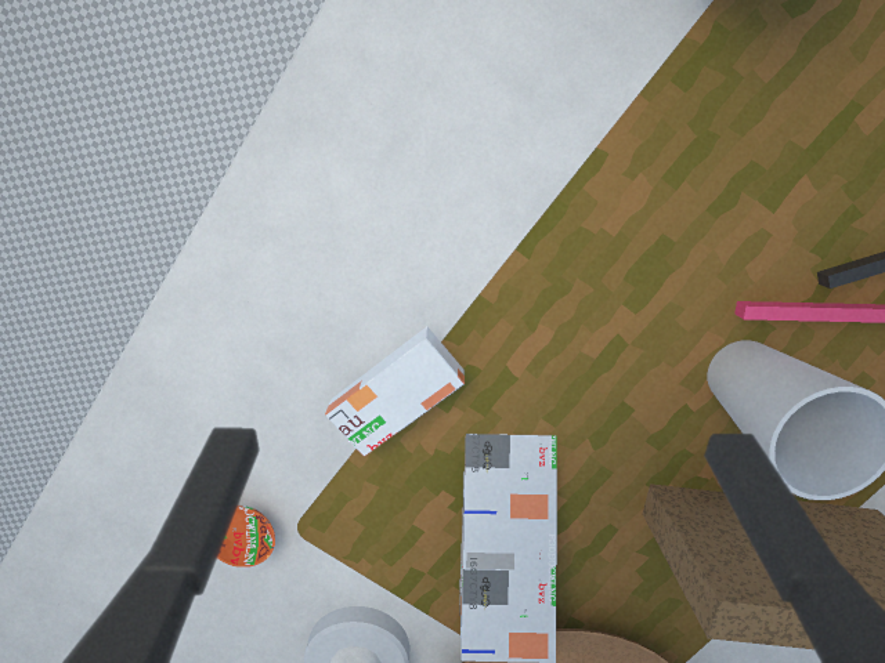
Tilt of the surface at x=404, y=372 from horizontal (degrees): 0 degrees
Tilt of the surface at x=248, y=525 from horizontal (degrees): 0 degrees
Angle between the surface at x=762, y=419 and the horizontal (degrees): 84 degrees
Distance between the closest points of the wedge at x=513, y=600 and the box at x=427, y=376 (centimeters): 4 centimetres
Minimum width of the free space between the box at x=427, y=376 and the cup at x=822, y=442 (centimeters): 18 centimetres
